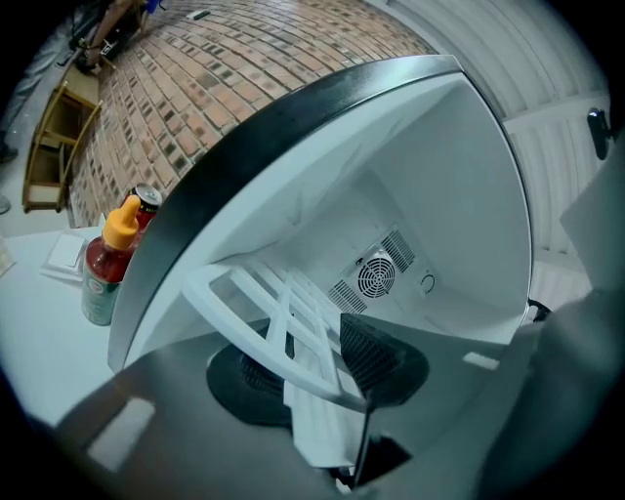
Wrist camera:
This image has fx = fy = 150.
Query: Can you tell how far the surface at (365, 168) is from the camera (cm)? Format: JSON
Result: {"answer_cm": 24.6}
Query: Give an estimate of the distance between the round fan grille at (376, 275) and the surface at (368, 275). Give it in cm. Format: JSON
Result: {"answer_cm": 1.5}
Query: How much distance separates the camera from the round fan grille at (376, 275) (cm)? Format: JSON
Result: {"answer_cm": 26.6}
